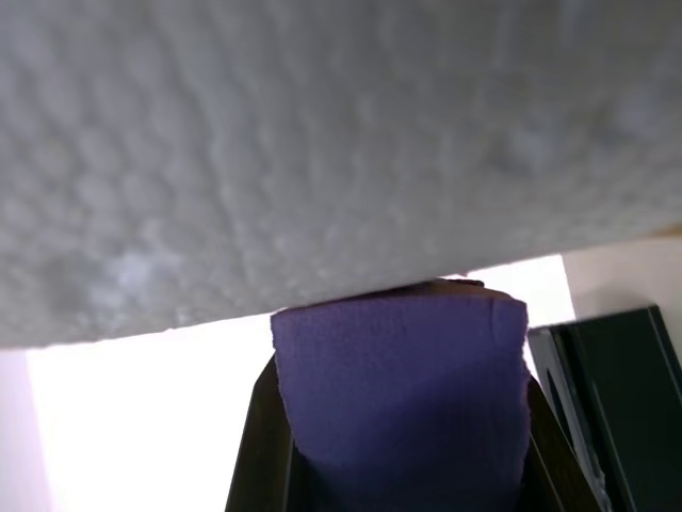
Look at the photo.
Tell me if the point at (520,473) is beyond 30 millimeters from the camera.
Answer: yes
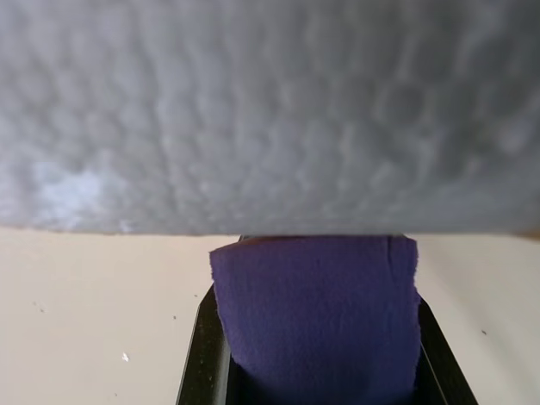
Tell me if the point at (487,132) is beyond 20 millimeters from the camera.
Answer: yes
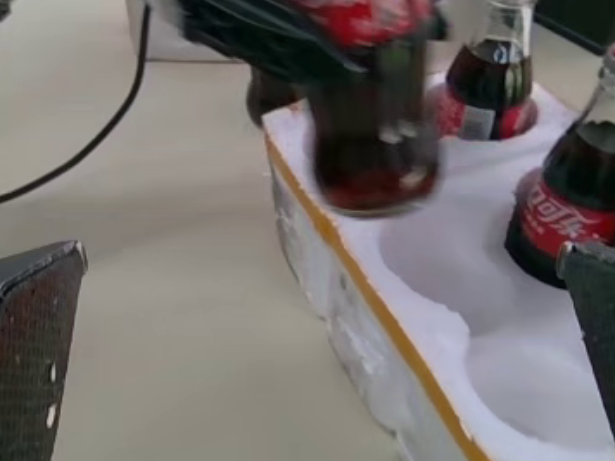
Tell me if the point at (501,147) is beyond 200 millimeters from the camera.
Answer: yes
